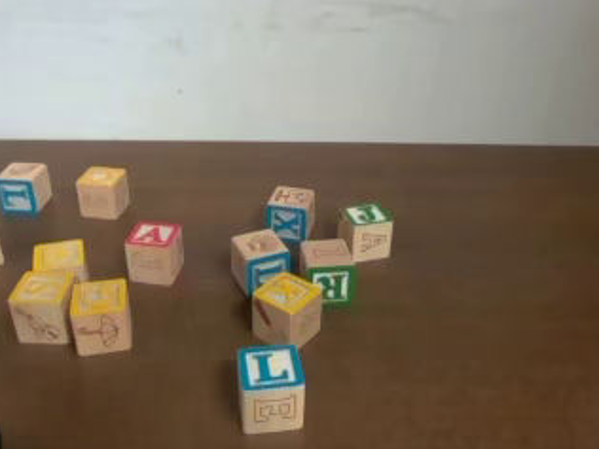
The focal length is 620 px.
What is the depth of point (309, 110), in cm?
62.0
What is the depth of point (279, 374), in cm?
30.1
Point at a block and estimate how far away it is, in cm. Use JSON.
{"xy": [272, 366], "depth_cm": 30.4}
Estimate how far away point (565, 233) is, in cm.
48.1
